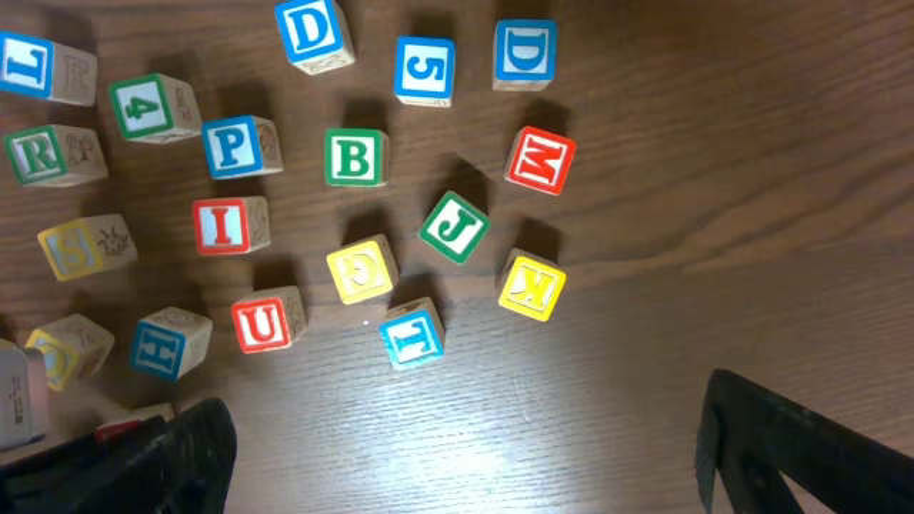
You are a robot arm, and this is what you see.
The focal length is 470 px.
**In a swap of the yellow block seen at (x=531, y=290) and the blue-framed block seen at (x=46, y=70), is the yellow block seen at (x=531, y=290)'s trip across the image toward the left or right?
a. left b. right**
a.

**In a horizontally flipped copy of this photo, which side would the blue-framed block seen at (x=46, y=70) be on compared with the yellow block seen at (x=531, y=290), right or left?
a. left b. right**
b.

